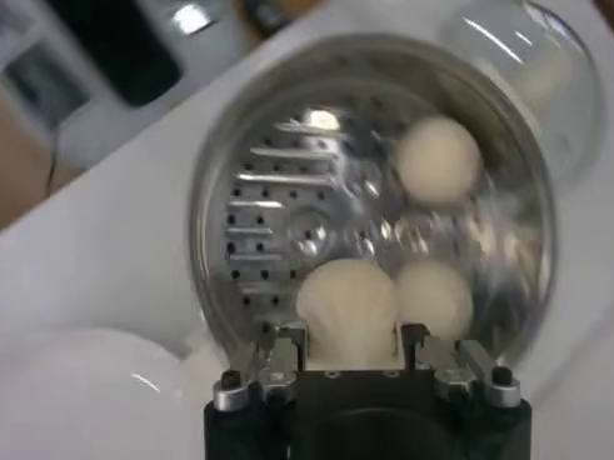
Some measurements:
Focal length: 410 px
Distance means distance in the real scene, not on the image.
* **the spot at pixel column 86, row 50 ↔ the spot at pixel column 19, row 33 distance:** 188 mm.
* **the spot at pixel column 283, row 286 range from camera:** 361 mm.
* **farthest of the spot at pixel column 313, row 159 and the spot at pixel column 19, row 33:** The spot at pixel column 19, row 33.
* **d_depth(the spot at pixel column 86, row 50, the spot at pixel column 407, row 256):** 516 mm.
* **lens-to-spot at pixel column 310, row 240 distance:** 370 mm.
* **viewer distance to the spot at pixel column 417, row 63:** 335 mm.
